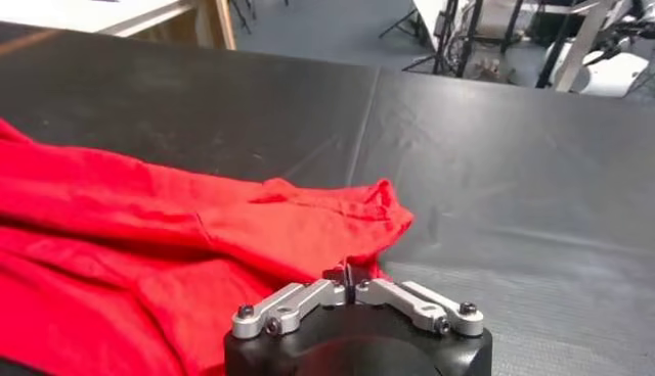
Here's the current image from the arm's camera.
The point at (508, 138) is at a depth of 41.7 cm.
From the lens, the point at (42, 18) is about 76.9 cm away.
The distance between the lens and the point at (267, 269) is 25.8 cm.
